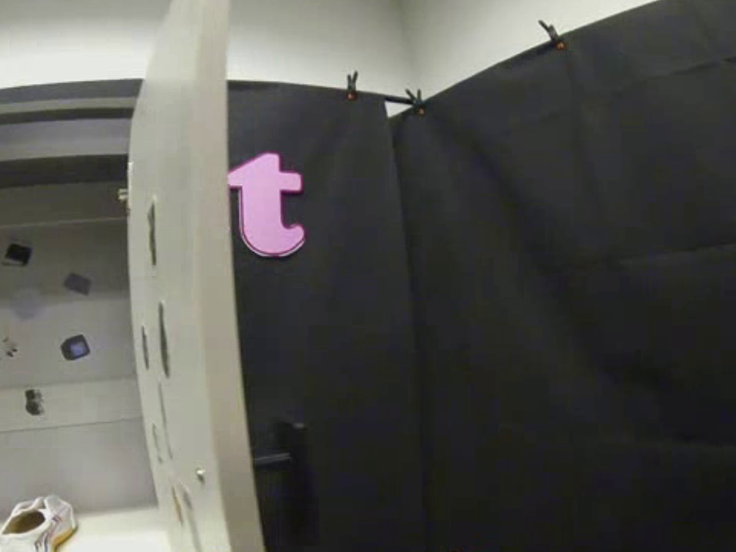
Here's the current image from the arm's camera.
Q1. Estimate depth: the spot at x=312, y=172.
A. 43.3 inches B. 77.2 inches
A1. A.

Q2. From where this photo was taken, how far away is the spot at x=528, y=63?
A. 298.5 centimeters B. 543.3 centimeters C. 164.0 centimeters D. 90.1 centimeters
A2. D.

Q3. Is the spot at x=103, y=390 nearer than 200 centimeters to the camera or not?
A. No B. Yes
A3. B.

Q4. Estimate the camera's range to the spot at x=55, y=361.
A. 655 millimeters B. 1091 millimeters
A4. A.

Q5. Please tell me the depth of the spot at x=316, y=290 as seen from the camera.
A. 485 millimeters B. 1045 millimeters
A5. B.

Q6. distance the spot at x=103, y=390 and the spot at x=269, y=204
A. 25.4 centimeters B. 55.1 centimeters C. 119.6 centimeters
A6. B.

